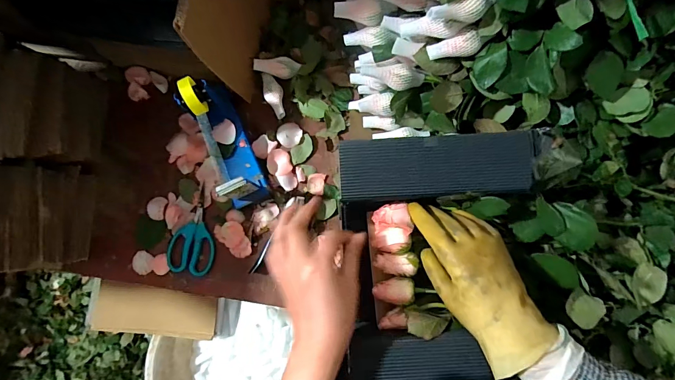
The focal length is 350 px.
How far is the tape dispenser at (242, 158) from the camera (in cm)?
52.8
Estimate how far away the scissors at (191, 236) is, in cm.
56.9
